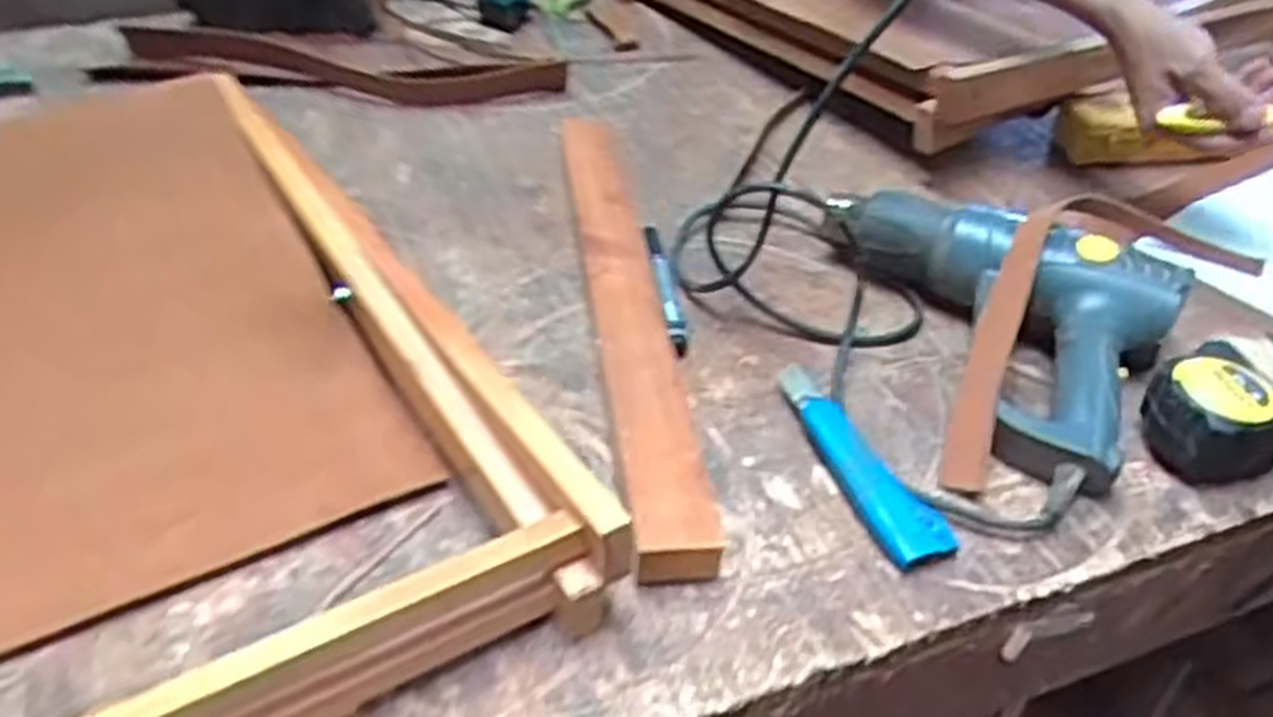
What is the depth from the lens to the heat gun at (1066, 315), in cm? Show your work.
Opposite edges: (833, 209), (1163, 339)
True size across the view ≈ 24.0 cm
Size in pixels = √((1163 - 833)² + (339 - 209)²) = 355 px
Focal length ≈ 1050 px
Distance = focal length × true size / size in pixels = 1050 × 24.0 / 355 = 71.0 cm
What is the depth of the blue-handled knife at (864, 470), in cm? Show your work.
Opposite edges: (778, 377), (946, 557)
True size across the view ≈ 15.1 cm
Size in pixels = √((946 - 778)² + (557 - 377)²) = 246 px
Distance = focal length × true size / size in pixels = 1050 × 15.1 / 246 = 64.5 cm
